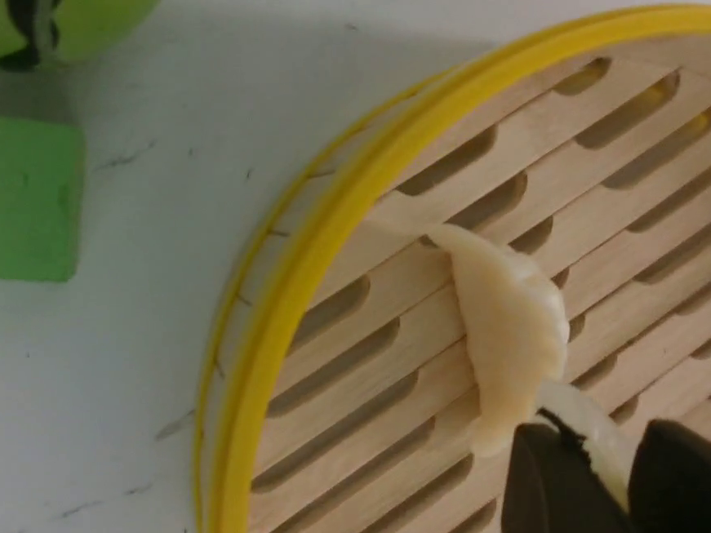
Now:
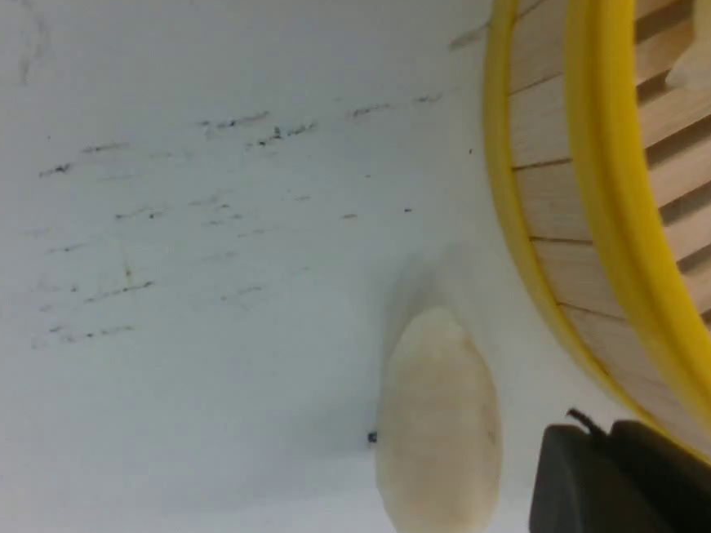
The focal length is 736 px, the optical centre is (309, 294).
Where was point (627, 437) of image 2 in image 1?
on the gripper
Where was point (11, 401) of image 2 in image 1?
out of view
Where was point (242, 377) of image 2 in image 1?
out of view
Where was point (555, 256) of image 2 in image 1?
out of view
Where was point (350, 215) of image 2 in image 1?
out of view
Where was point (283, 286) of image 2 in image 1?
out of view
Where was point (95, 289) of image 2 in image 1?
out of view
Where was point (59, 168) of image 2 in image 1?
out of view
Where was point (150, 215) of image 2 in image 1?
out of view
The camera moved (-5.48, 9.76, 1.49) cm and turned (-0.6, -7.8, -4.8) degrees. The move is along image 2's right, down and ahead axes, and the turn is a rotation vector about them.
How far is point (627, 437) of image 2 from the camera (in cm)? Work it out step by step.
Match in image 1: it moves with the camera, so can't triangulate
Estimated depth ≈ 10.9 cm
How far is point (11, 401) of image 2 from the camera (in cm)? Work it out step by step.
Match in image 1: out of view, so can't triangulate
Estimated depth ≈ 20.0 cm
